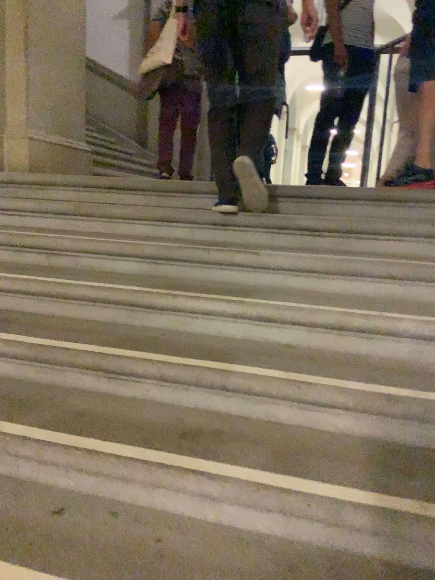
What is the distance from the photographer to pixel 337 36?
3.12m

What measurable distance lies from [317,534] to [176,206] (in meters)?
1.88

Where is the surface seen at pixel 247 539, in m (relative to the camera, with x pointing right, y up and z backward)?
(0.08, -0.63, -1.19)

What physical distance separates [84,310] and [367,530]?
1281 mm

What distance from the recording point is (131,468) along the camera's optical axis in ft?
4.18

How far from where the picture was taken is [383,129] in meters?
3.27

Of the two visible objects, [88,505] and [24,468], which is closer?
[88,505]

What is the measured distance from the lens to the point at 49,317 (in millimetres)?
1903

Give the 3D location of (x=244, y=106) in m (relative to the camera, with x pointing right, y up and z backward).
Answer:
(0.13, 0.85, -2.29)

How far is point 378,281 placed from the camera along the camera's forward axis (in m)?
1.92

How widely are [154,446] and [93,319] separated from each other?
28.4 inches

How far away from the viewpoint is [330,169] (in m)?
3.59

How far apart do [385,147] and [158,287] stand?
7.03ft

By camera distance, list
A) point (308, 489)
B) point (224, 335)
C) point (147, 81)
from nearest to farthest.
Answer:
point (308, 489) < point (224, 335) < point (147, 81)

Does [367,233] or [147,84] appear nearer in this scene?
[367,233]

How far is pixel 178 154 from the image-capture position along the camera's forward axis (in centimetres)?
404

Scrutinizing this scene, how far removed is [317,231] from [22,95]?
227cm

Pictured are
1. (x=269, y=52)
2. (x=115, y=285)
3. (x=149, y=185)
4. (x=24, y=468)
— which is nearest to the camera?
(x=24, y=468)

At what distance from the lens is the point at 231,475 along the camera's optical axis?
47.2 inches

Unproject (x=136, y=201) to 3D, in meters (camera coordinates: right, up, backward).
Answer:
(-0.46, 0.47, -2.74)

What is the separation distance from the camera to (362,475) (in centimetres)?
121

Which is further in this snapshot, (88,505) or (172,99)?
(172,99)

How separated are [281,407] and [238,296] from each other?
0.54 metres
